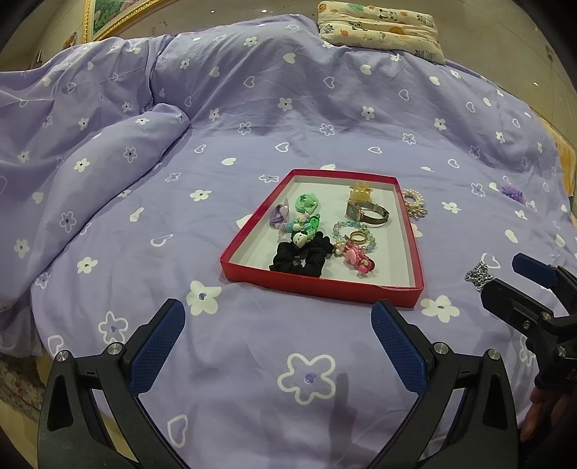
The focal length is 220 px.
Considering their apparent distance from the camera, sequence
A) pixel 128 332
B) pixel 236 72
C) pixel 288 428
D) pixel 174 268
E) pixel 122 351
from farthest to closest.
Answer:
pixel 236 72, pixel 174 268, pixel 128 332, pixel 288 428, pixel 122 351

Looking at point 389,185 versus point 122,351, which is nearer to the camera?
point 122,351

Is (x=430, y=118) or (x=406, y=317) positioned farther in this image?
(x=430, y=118)

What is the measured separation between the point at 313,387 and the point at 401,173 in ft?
1.50

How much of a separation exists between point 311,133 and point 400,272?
462mm

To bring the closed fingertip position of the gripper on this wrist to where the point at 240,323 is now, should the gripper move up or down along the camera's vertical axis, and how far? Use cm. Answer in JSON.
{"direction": "down", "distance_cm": 4.5}

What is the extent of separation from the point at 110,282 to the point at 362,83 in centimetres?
76.0

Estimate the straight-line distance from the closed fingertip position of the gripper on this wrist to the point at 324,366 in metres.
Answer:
0.07

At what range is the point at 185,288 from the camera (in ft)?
0.77

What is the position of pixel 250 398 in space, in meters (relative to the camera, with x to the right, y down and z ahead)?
(-0.021, 0.120, 0.134)

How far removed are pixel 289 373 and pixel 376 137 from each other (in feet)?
1.99

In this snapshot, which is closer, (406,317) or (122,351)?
(122,351)

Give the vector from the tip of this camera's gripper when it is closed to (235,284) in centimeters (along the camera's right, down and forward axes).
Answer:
(-4.6, 1.6, 10.4)

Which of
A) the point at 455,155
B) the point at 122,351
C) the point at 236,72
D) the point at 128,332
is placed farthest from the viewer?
the point at 236,72

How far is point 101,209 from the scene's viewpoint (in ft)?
1.31

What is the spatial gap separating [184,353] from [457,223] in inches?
16.82

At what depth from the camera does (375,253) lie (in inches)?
10.07

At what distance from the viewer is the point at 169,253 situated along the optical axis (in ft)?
0.91

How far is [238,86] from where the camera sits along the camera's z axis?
56.2 centimetres

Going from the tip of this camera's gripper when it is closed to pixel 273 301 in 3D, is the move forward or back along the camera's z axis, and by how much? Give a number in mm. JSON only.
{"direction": "forward", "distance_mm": 82}

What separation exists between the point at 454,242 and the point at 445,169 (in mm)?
303

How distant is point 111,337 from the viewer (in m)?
0.19

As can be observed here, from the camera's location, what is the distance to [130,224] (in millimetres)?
354

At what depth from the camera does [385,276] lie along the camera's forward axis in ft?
0.73

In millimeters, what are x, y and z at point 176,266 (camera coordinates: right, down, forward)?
(-129, 36, 261)

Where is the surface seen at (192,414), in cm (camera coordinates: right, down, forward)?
(-6.9, 14.2, 12.8)

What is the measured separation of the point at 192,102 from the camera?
625 millimetres
